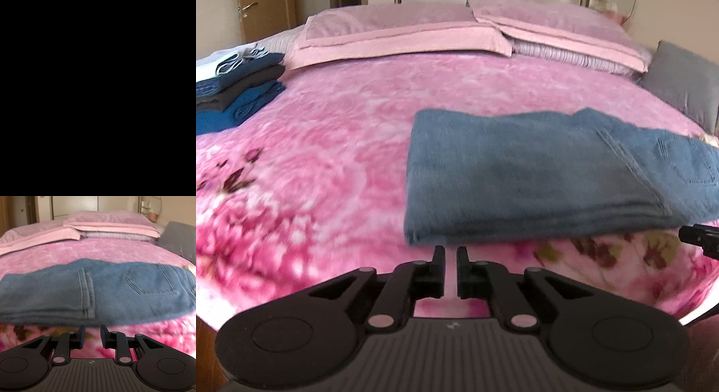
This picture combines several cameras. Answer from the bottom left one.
From the camera's point of view, which is nearer: the folded jeans at (86, 292) or the spot at (124, 312)?
spot at (124, 312)

Is the separation between the spot at (58, 355) and the camera under 0.03 meters? Answer yes or no.
No

the spot at (7, 292) or the spot at (98, 335) nearer to camera
spot at (98, 335)

